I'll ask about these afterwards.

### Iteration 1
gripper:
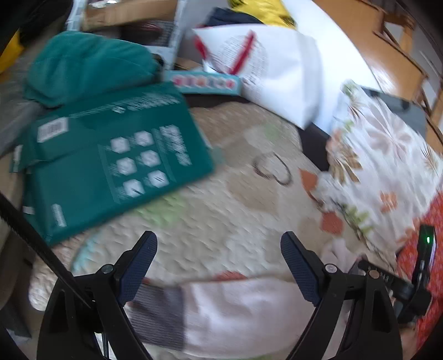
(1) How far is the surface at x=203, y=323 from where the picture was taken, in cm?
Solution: Approx. 15.4 cm.
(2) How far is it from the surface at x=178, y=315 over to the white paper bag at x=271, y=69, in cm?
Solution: Approx. 55.9 cm.
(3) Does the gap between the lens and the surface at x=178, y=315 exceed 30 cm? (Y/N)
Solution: N.
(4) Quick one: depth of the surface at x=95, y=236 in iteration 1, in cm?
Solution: Approx. 17.6 cm.

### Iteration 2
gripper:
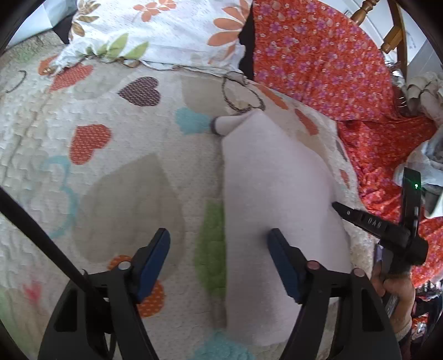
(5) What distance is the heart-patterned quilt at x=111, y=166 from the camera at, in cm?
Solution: Approx. 15.3 cm.
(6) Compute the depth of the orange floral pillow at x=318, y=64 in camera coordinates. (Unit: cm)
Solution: Approx. 34.3 cm.
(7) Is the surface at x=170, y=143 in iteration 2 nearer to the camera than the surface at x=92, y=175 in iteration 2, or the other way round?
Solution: The surface at x=92, y=175 in iteration 2.
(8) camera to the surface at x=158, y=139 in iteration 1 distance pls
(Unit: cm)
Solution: Approx. 24.7 cm.
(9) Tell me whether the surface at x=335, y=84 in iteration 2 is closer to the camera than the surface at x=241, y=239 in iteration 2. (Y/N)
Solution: N.
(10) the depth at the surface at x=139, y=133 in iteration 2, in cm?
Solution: Approx. 18.4 cm.
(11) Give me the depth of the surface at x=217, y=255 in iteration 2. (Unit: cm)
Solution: Approx. 15.5 cm.
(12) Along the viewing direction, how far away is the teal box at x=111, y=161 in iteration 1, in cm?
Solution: Approx. 20.2 cm.
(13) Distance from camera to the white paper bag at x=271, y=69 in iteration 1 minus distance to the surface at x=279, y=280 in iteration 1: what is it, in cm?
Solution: Approx. 15.4 cm.
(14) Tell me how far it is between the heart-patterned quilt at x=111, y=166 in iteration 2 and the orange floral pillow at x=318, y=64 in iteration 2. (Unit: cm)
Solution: Approx. 56.6 cm.
